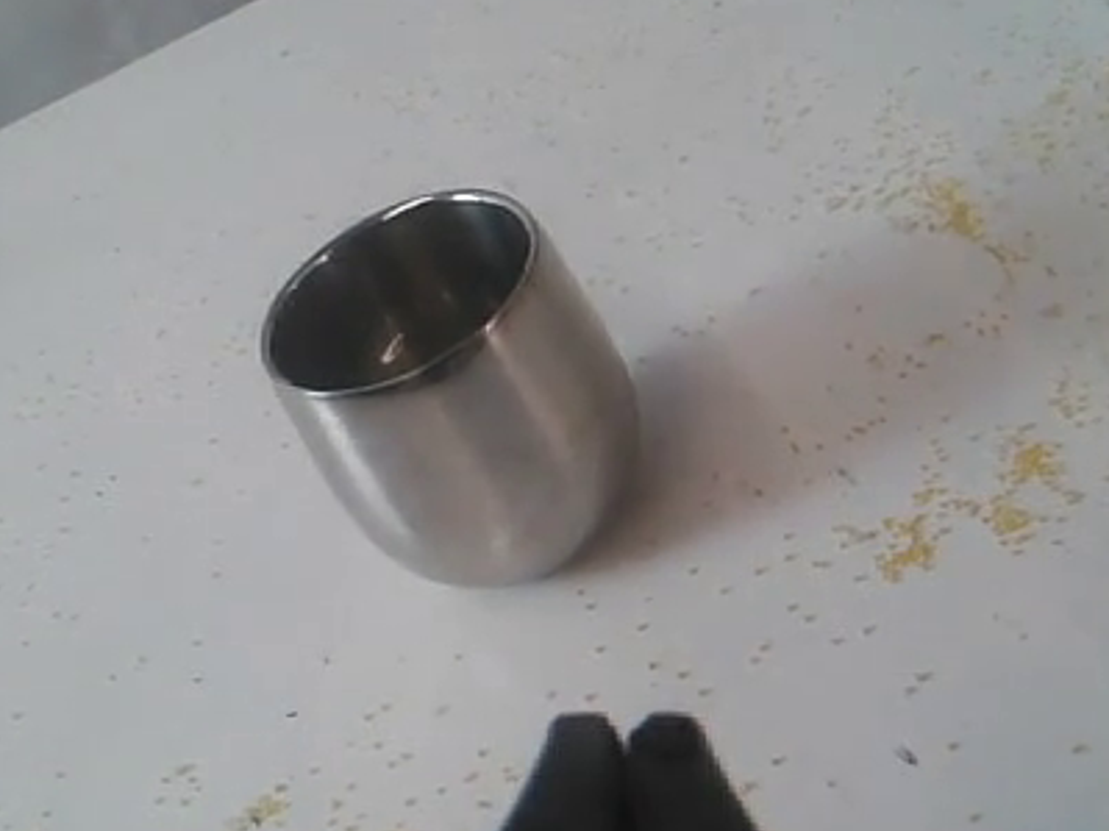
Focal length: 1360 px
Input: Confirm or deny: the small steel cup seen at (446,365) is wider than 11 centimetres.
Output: No
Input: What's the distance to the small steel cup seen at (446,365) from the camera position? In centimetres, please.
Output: 27.7
